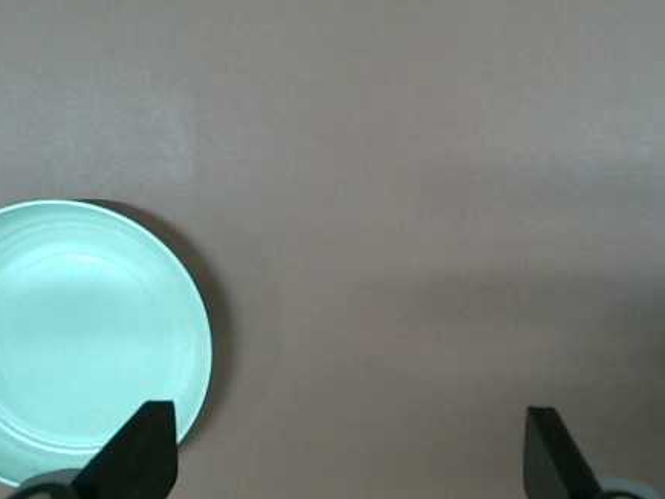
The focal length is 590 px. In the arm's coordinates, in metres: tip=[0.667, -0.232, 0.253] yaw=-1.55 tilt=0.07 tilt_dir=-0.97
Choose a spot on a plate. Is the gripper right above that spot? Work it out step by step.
Plate: pixel (55, 316)
Where the gripper would land: (353, 286)
Gap right in the image ≈ -0.206 m
Gap up in the image ≈ -0.015 m
Image right, in the arm's axes = (cos(yaw), sin(yaw)) = (cos(-1.55), sin(-1.55)) = (0.021, -1.000)
Image up, in the arm's axes = (-sin(yaw), cos(yaw)) = (1.000, 0.021)
Move = gap right * image right + gap up * image up = -0.206 * (0.021, -1.000) + (-0.015) * (1.000, 0.021) = (-0.019, 0.206) m
New position = tip + move = (0.667, -0.232) + (-0.019, 0.206) = (0.648, -0.026) m
Length of the move = sqrt((-0.019)^2 + 0.206^2) = 0.207 m
Lined up (within 0.02 m)? 0.207 >= 0.02, so no
